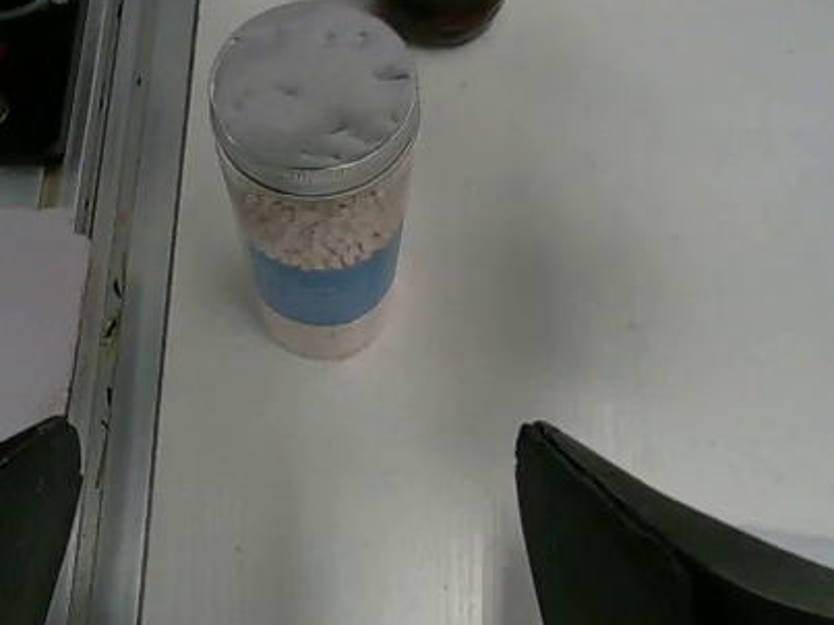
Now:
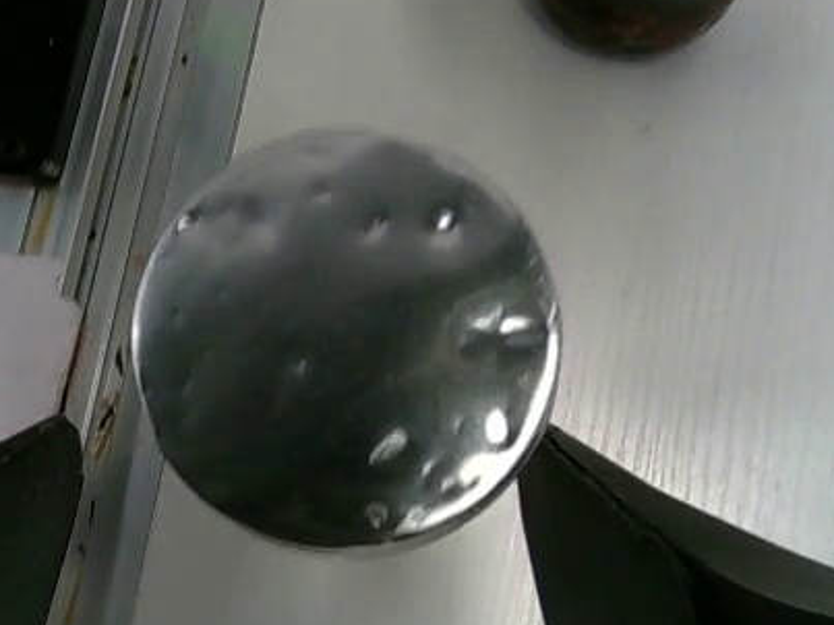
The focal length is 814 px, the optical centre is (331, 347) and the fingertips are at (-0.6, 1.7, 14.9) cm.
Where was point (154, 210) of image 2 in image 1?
[131, 181]
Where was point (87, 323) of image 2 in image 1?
[93, 261]
